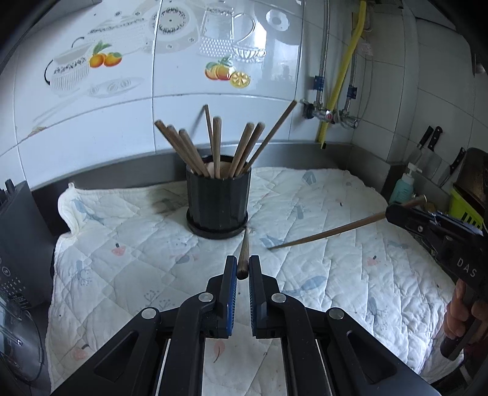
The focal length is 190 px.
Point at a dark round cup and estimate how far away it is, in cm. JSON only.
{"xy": [217, 202], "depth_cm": 27.7}
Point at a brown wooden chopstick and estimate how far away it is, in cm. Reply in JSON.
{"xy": [238, 151], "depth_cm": 20.0}
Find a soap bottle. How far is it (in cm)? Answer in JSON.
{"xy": [402, 193], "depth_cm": 43.6}
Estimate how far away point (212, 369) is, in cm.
14.4
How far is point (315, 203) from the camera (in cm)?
42.9
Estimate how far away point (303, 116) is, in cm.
44.4
